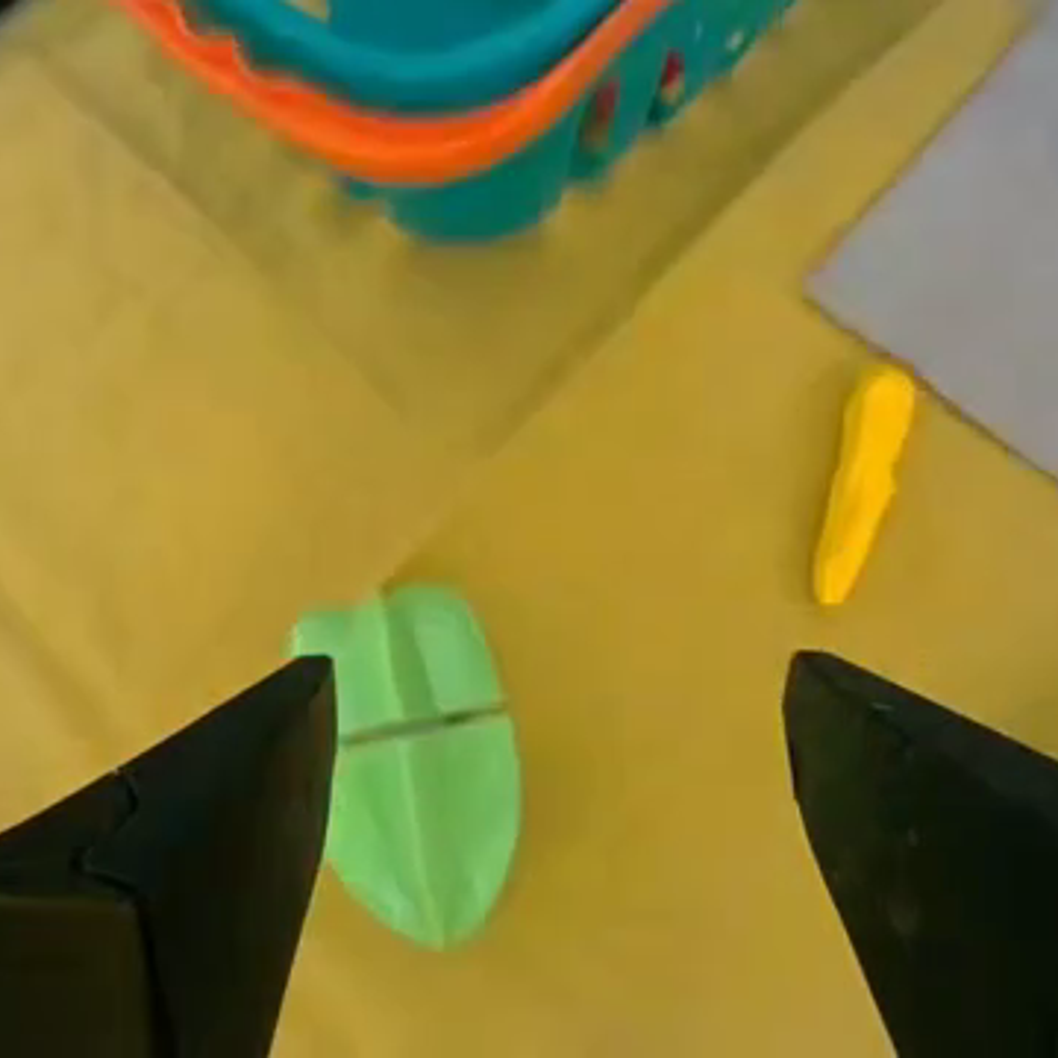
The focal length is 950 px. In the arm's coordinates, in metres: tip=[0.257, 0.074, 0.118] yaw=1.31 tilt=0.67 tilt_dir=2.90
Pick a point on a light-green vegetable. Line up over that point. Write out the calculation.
Light-green vegetable: at (418, 756)
Spot straight below the gripper: (508, 775)
Error right in the picture ≈ -0.020 m
Error up in the picture ≈ 0.004 m
Picture right, in the arm's axes = (cos(yaw), sin(yaw)) = (cos(1.31), sin(1.31)) = (0.258, 0.966)
Picture up, in the arm's axes = (-sin(yaw), cos(yaw)) = (-0.966, 0.258)
Move = error right · picture right + error up · picture up = -0.020 · (0.258, 0.966) + 0.004 · (-0.966, 0.258) = (-0.009, -0.018) m
Goal = tip + move = (0.257, 0.074) + (-0.009, -0.018) = (0.248, 0.056) m
Distance to move = √((-0.009)² + (-0.018)²) = 0.02012 m
Lined up already (within 0.02 m)? 0.02012 ≥ 0.02, so no
